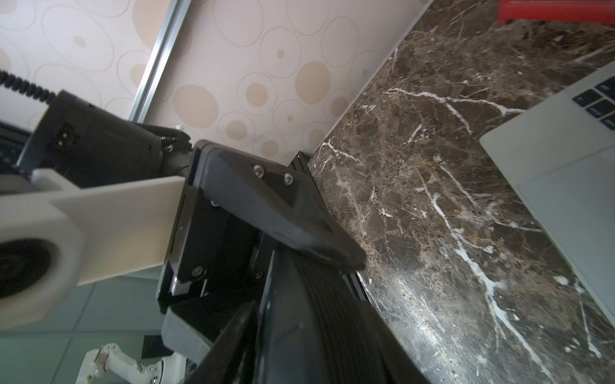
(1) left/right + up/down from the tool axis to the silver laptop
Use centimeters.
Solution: 29.0 cm to the right and 1.6 cm up.
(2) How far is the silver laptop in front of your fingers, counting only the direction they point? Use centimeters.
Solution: 18.9 cm.
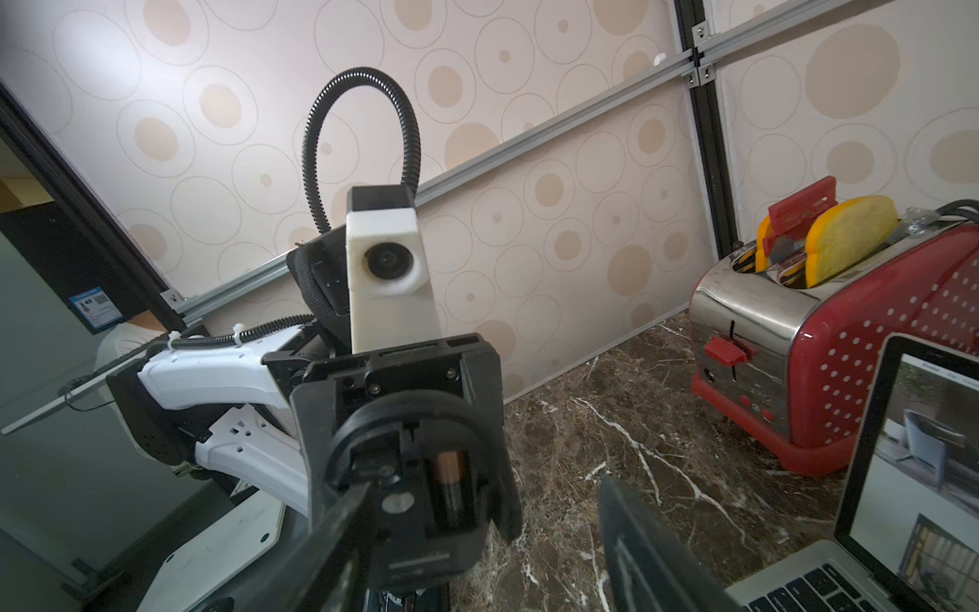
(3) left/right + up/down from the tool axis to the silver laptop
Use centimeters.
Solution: 32.5 cm to the right and 19.3 cm down.
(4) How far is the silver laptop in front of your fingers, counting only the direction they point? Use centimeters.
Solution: 11.3 cm.
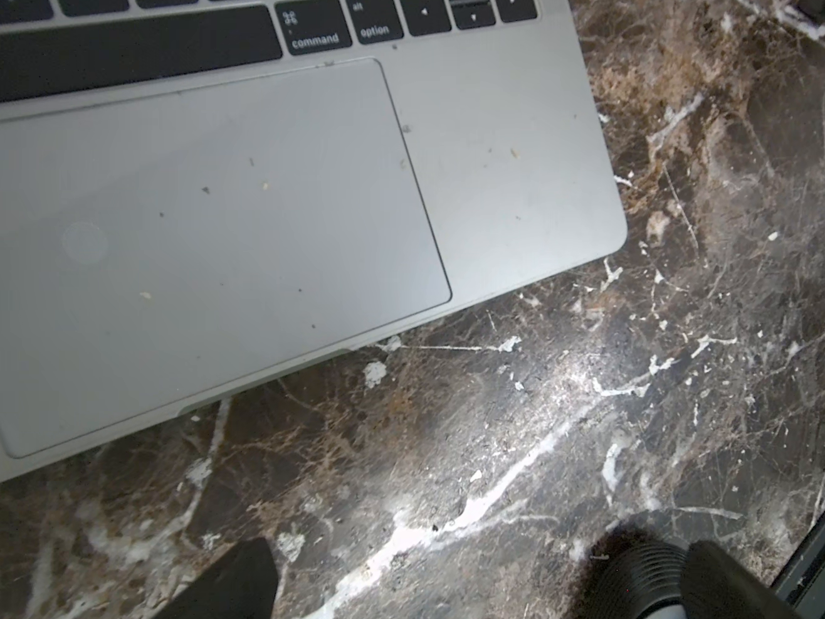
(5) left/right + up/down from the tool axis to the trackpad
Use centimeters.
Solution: 9.6 cm to the left and 5.1 cm up.
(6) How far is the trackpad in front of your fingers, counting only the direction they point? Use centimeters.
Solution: 6.4 cm.
